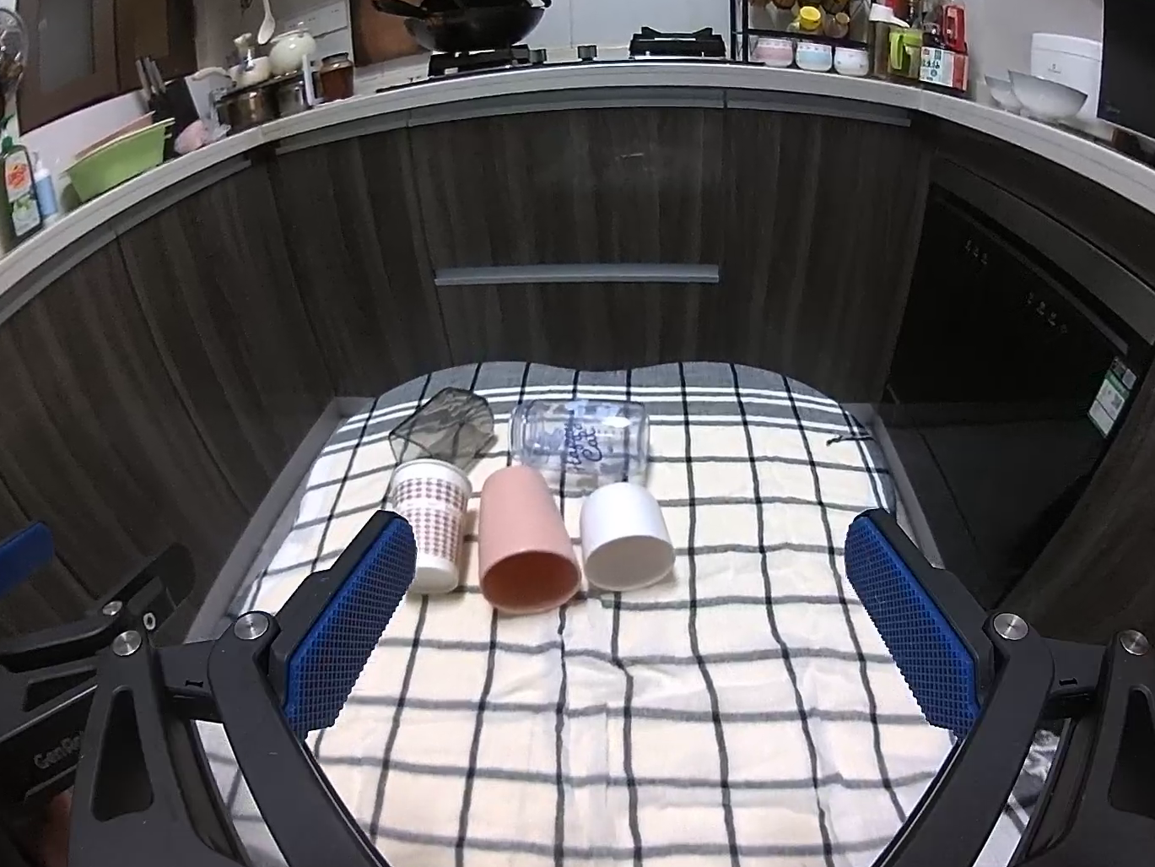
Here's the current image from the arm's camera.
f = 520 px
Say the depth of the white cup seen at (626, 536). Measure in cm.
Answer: 35 centimeters
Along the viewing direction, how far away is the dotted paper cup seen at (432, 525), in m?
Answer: 0.37 meters
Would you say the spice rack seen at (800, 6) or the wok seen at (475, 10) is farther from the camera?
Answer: the spice rack
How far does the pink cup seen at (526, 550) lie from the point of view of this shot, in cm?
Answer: 33 centimeters
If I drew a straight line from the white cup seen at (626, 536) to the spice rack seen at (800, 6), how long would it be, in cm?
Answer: 131 centimeters
